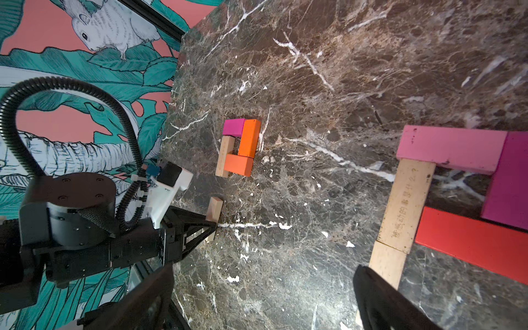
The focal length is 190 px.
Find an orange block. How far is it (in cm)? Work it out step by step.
Pixel: (252, 124)
Endpoints: (245, 156), (253, 119)
Size in the image = sqrt((253 - 245)**2 + (156 - 119)**2) = 38 px
Physical size ~ 6.1 cm
Depth = focal length * physical size / size in the image = 190 * 6.1 / 38 = 30.5 cm
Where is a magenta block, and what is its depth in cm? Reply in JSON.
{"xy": [233, 125], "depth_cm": 34.8}
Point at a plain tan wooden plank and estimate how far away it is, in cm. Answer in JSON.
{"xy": [409, 190], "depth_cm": 16.2}
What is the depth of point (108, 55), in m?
0.56
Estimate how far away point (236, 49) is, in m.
0.41
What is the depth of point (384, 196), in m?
0.19
